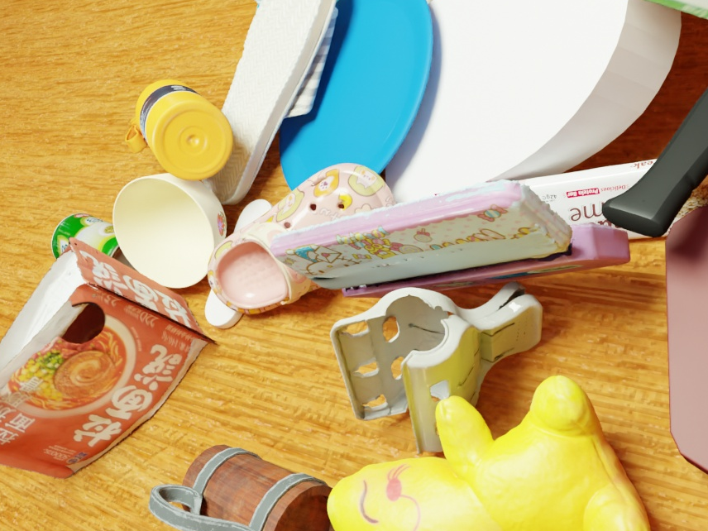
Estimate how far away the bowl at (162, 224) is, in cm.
77.6
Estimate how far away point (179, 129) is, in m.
0.76
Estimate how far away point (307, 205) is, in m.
0.62
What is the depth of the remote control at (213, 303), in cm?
75.3
